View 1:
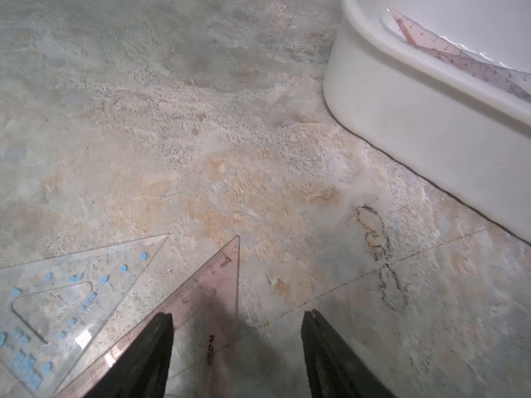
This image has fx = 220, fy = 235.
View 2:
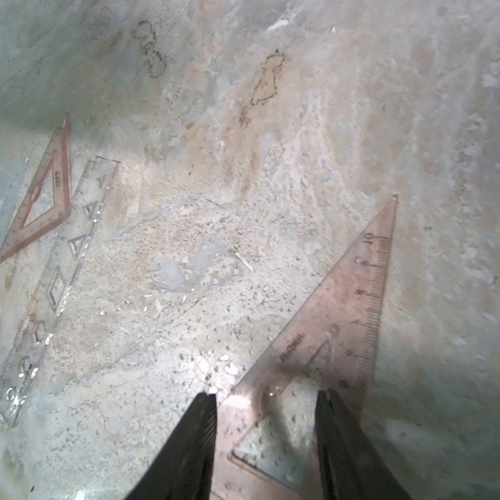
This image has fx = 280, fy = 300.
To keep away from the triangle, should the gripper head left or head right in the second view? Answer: Left.
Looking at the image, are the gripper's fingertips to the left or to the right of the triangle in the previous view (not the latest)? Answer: Right.
